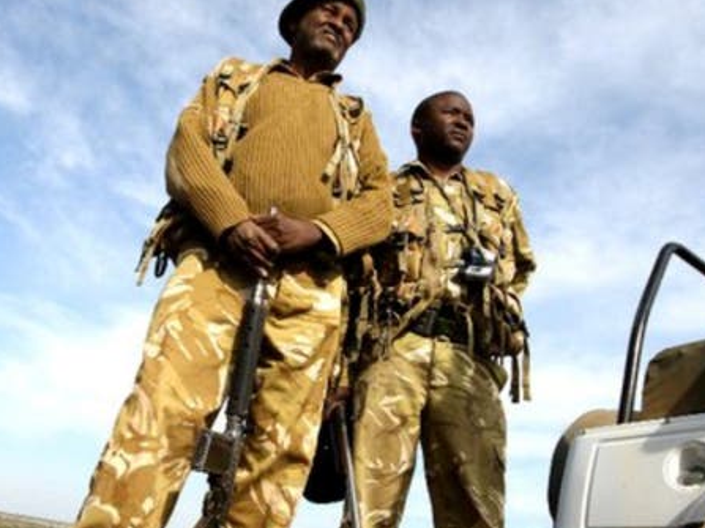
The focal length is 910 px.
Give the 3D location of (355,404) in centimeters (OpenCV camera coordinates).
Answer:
(1, 63, 411)

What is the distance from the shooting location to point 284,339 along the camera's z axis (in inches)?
123

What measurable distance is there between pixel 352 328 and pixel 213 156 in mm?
1192

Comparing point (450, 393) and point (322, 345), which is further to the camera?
point (450, 393)

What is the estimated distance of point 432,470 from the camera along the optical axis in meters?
4.06

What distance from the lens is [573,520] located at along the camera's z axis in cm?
248

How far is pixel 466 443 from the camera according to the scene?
3970mm

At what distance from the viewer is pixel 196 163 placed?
314 cm

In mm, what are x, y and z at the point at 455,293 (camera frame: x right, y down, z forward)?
(477, 140, 4301)

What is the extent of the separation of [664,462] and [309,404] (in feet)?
4.00

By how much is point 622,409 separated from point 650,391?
0.09m

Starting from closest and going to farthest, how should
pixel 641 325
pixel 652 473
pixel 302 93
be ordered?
pixel 652 473 < pixel 641 325 < pixel 302 93

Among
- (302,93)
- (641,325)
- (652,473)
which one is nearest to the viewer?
(652,473)

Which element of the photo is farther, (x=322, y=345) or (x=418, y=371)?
(x=418, y=371)

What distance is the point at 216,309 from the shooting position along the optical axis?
9.77 feet

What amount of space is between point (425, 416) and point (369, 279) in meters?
0.79

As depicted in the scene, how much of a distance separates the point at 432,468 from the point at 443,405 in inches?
11.4

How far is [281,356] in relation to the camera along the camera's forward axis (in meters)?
3.10

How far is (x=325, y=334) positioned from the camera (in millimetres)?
3246

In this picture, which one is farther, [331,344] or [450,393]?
[450,393]

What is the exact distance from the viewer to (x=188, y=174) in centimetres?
312

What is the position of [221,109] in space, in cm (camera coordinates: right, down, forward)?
(-50, -59, 347)

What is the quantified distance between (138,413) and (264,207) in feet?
3.05
